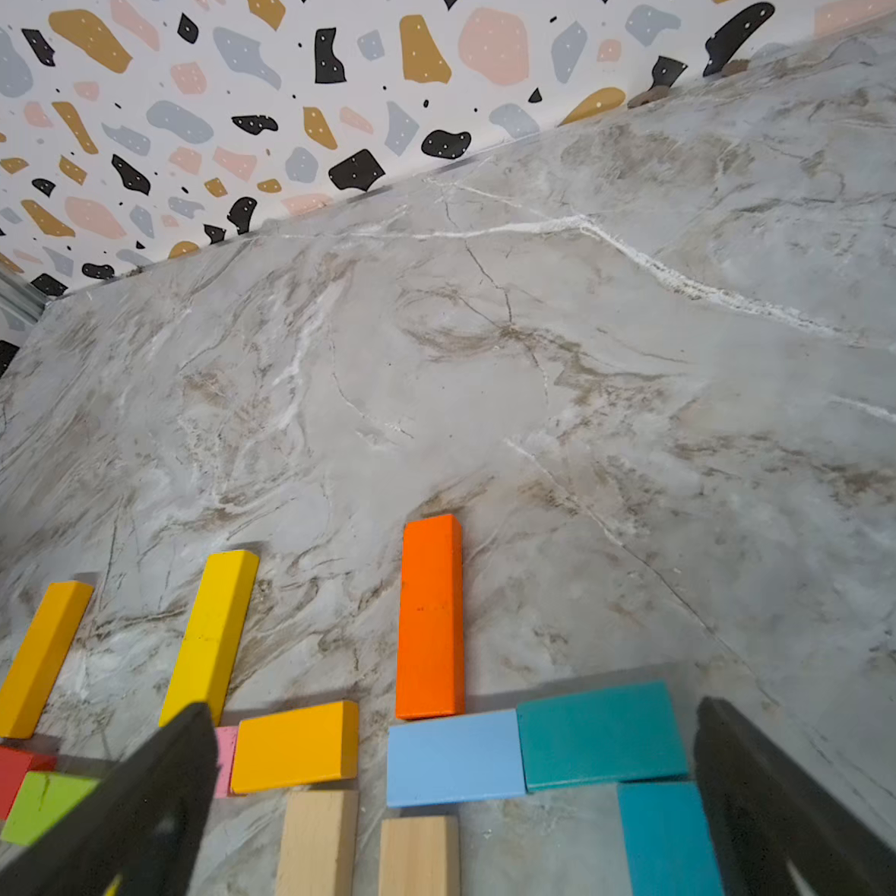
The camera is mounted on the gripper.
Is the light blue block at (451,758) less than 3 in away from the gripper tips or not? Yes or no? No
Is the orange bar at (431,606) less than 3 in away from the gripper tips or not? Yes or no? No
